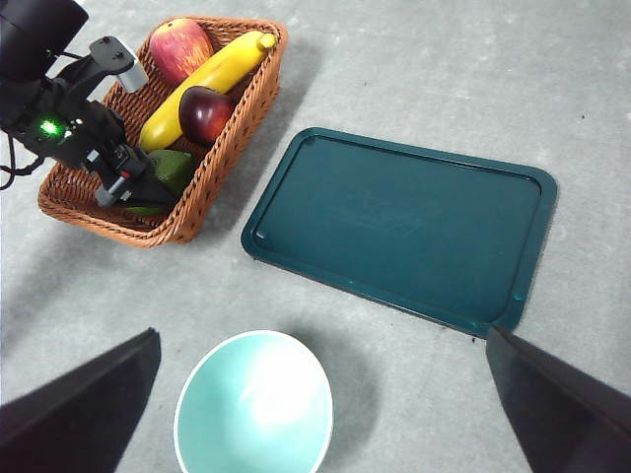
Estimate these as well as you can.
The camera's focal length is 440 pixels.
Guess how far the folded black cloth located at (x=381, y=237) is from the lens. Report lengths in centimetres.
Folded black cloth not visible.
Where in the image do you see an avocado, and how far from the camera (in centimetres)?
(x=173, y=170), 44.9 cm
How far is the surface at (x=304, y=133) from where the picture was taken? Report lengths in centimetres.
49.2
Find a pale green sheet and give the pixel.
No pale green sheet in view.
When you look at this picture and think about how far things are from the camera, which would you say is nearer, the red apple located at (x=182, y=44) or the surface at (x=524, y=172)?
surface at (x=524, y=172)
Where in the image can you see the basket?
(x=212, y=168)
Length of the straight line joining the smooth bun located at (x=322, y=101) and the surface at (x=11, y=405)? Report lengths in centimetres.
Not in frame.
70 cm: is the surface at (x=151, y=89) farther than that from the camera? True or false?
False.
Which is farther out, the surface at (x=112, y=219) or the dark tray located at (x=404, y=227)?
surface at (x=112, y=219)
